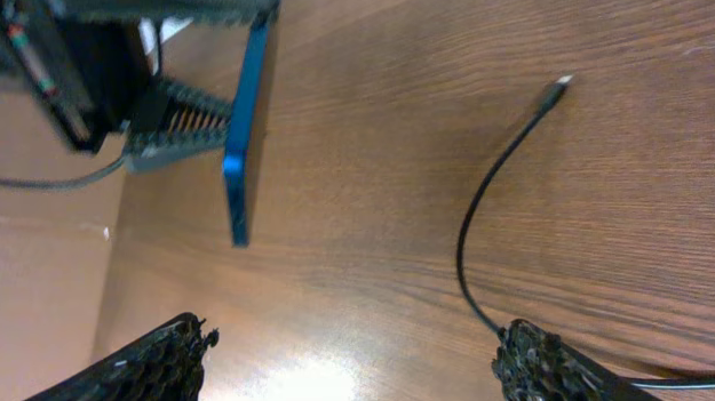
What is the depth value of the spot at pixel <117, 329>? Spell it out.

six hundred ninety-five millimetres

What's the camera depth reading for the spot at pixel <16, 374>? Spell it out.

six hundred eighty-five millimetres

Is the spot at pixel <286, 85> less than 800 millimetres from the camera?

yes

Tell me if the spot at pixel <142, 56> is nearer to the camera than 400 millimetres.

yes

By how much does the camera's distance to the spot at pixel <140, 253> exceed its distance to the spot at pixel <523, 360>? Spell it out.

five hundred ninety-six millimetres

